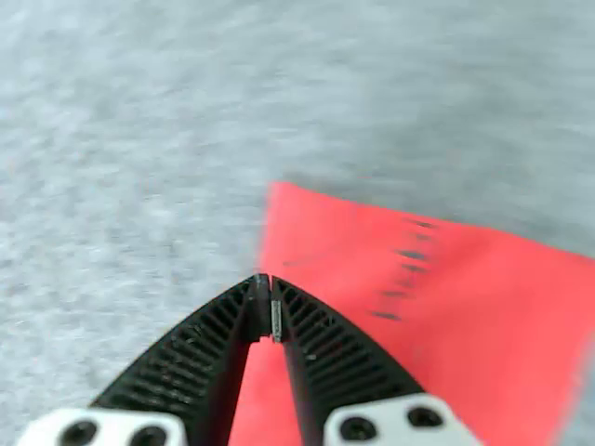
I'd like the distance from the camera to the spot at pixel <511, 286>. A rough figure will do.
8 in.

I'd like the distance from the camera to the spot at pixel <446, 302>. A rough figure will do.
8 in.

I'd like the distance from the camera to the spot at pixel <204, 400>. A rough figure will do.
3 in.

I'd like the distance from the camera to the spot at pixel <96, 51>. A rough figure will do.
8 in.

